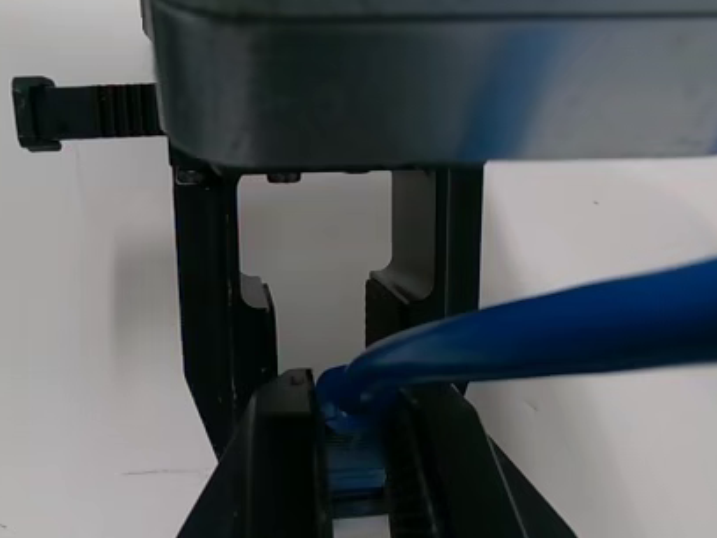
Would the spot at pixel (7, 391) be more than 10 inches from the camera in this shot? Write 1 for yes and 0 for no.
0
In the actual world, the spot at pixel (0, 500) is how far from the spot at pixel (607, 442) (inches)? Round it.
around 5 inches
What's the spatial distance between the spot at pixel (9, 433) and the spot at pixel (484, 465) (inches)? Round it.
around 5 inches
How far apart are the spot at pixel (7, 391) and the spot at pixel (463, 482) in real space, point to point (inches)? Round it.
around 5 inches
Estimate the distance between the camera and the spot at pixel (463, 482). (Unit: inches) Round it.
around 3 inches
